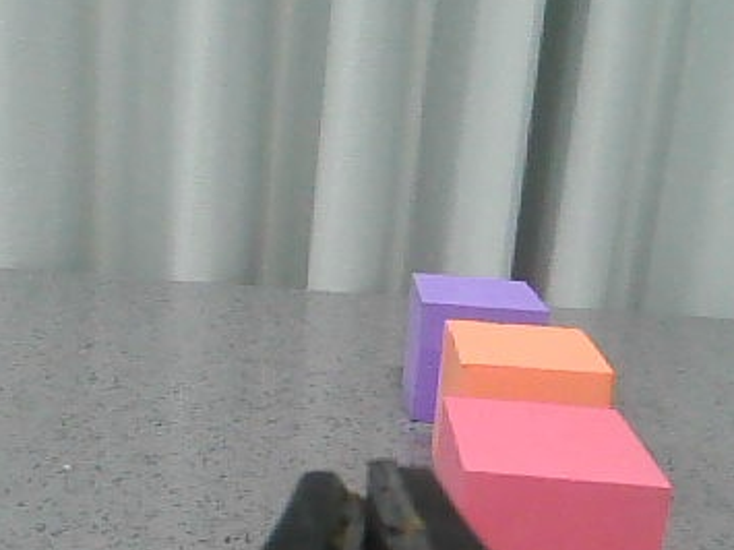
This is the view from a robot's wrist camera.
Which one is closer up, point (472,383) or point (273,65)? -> Point (472,383)
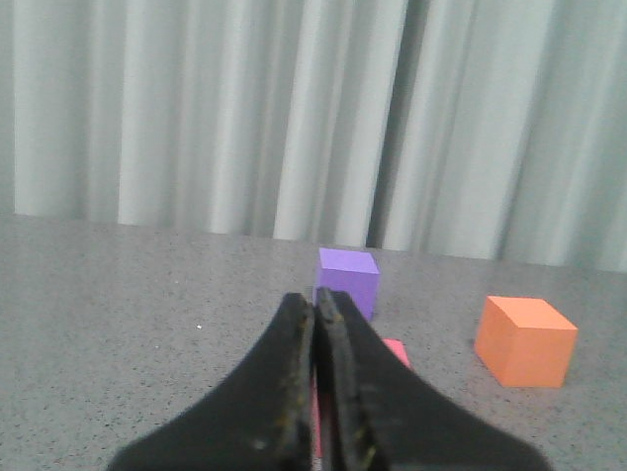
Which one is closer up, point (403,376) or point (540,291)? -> Point (403,376)
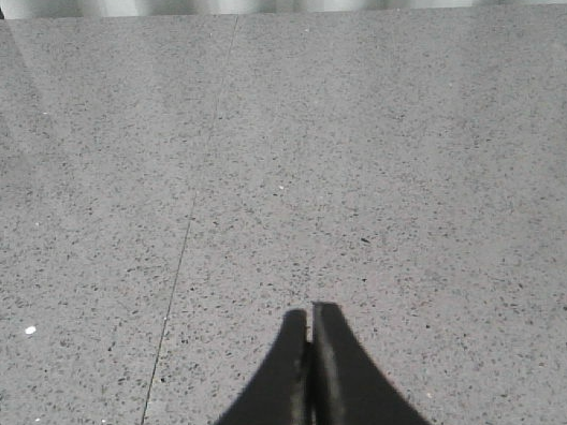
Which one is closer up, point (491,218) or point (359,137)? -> Point (491,218)
